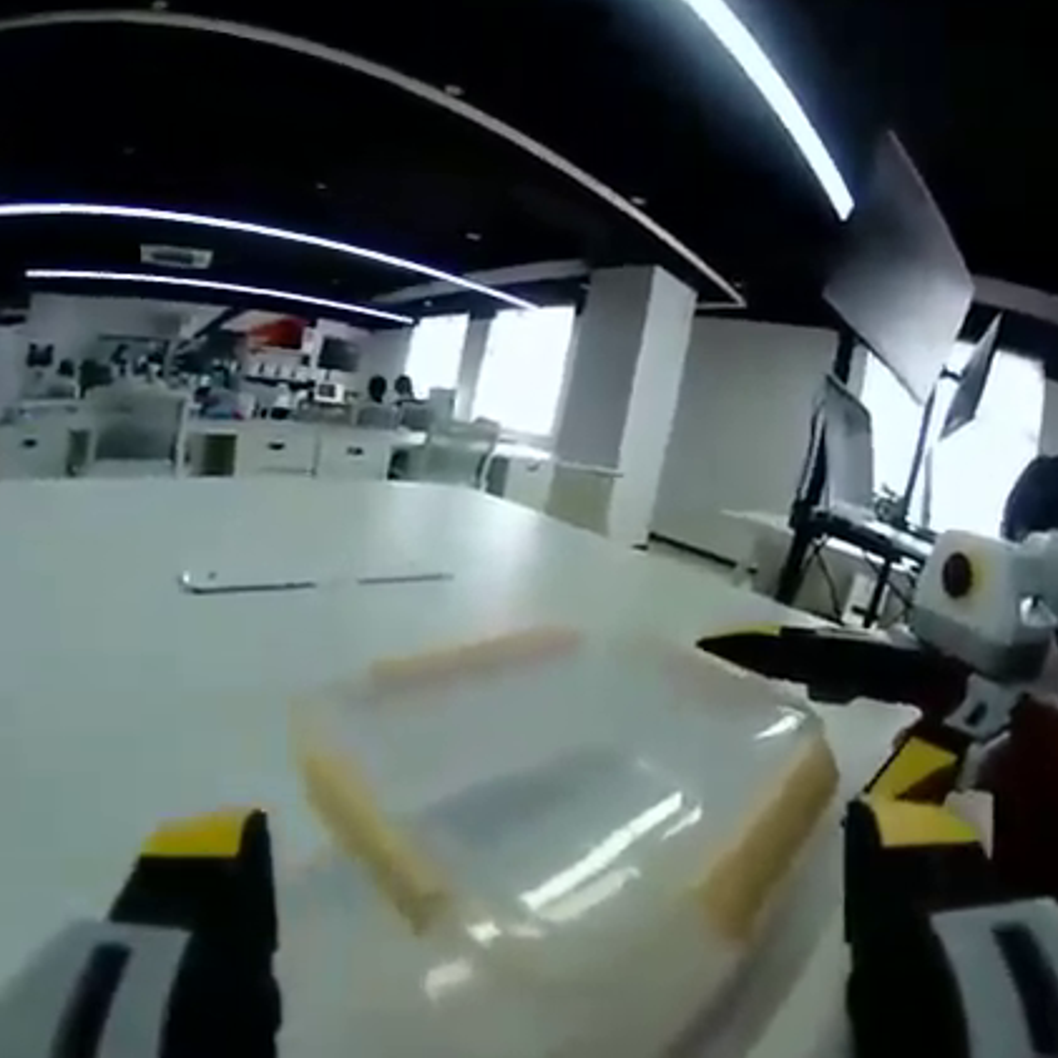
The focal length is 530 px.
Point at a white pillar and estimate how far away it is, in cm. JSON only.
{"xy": [629, 350], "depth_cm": 448.7}
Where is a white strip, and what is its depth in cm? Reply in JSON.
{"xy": [355, 307], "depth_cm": 583.0}
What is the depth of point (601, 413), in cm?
470.7
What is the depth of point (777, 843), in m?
0.141
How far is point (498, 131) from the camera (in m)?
2.356
